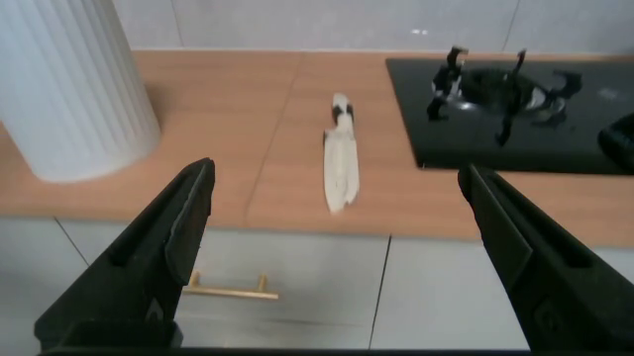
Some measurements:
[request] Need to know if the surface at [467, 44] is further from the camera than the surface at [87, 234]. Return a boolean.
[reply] true
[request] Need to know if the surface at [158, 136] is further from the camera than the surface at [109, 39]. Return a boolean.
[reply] true
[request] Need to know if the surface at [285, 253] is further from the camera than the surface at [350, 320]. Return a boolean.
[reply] false
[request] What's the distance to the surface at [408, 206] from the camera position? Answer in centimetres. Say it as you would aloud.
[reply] thirty-seven centimetres
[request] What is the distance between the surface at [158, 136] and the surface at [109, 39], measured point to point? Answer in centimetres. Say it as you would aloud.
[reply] fifteen centimetres
